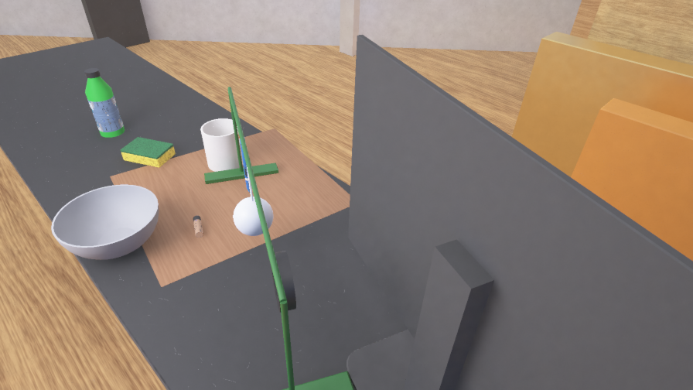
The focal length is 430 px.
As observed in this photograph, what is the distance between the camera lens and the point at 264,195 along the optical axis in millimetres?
907

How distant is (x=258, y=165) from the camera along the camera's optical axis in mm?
996

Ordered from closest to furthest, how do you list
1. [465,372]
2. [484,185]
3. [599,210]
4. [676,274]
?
[676,274] < [599,210] < [484,185] < [465,372]

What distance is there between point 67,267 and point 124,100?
2.622ft

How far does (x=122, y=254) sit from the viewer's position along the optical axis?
28.45 inches

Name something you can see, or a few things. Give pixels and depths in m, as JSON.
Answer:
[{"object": "sponge", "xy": [148, 152], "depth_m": 0.973}, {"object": "mug", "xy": [220, 146], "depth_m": 0.926}, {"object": "battery", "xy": [198, 226], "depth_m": 0.804}, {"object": "bowl", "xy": [107, 221], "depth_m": 0.810}]

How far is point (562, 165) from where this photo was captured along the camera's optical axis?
6.664 feet

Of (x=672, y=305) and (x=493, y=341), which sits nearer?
(x=672, y=305)

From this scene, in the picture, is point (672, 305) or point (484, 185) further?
point (484, 185)

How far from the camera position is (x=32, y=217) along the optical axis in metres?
1.849

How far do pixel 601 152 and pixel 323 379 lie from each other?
1329 millimetres

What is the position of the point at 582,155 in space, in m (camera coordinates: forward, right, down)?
(1.515, 0.837, -0.141)

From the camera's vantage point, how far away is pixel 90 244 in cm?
77.0

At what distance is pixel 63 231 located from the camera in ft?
2.426

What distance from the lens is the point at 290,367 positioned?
19.91 inches

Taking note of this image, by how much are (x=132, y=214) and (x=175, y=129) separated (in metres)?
0.362

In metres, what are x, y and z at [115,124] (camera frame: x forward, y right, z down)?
(1.066, -0.575, -0.174)

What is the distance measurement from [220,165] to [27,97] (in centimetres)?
73.3
